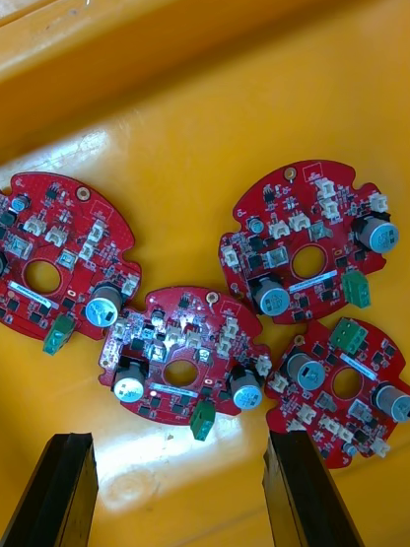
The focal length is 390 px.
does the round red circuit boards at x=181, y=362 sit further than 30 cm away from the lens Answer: No
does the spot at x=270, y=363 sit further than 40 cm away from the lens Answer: No
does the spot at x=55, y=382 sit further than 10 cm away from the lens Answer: Yes
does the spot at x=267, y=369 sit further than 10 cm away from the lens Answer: Yes
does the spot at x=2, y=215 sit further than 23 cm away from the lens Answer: No
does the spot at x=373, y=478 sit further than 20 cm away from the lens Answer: Yes
